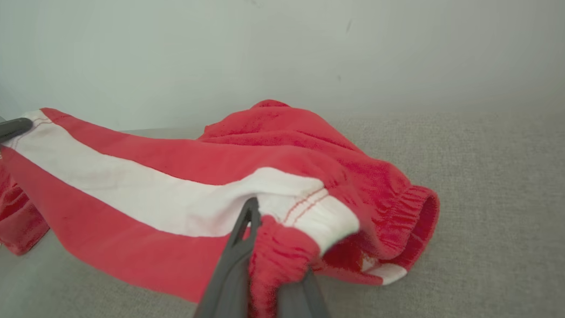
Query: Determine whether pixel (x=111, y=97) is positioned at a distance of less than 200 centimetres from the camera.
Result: yep
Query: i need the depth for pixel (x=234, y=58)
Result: 53 centimetres
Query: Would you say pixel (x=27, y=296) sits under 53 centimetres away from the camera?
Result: yep
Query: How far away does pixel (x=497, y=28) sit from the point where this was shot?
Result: 37 centimetres
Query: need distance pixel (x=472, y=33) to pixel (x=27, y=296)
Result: 62 centimetres
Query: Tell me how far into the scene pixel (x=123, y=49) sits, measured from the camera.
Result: 58 centimetres
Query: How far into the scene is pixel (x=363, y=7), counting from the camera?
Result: 40 centimetres
